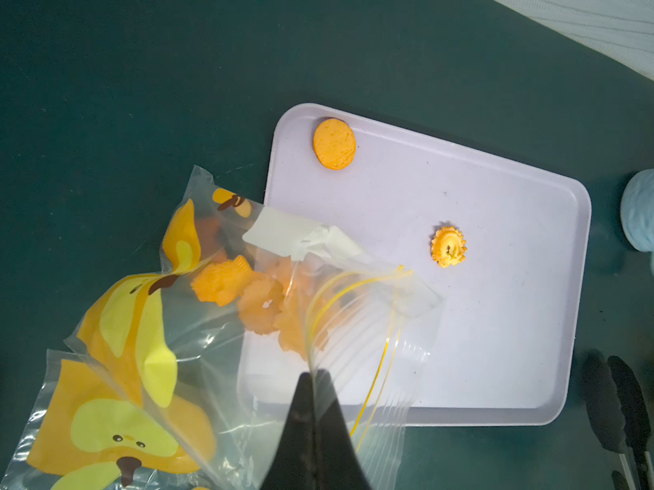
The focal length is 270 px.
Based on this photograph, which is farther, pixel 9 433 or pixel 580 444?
pixel 580 444

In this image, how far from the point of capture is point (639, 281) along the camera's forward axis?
0.39 metres

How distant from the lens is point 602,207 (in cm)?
36.3

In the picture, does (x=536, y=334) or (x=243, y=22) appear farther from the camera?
(x=536, y=334)

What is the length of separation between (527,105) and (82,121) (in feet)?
1.44

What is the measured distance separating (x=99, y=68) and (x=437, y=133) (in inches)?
12.03

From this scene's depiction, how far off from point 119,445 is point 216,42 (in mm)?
320

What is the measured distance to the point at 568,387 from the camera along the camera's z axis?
0.36 metres

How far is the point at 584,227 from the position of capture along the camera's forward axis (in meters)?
0.34

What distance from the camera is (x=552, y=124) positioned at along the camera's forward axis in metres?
0.33

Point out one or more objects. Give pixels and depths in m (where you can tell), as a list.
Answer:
- clear resealable bag [352, 323]
- round cookie [334, 143]: 0.250 m
- flower cookie [448, 246]: 0.294 m

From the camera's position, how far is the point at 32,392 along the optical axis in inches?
7.87

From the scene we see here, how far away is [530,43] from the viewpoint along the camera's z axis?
320mm

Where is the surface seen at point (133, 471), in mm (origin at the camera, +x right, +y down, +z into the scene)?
(-159, 173, 221)

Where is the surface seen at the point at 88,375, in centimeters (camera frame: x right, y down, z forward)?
(-18.3, 9.3, 20.3)

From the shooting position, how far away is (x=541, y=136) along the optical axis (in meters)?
0.33

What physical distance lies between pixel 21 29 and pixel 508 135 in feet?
1.47

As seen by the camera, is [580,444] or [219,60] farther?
[580,444]
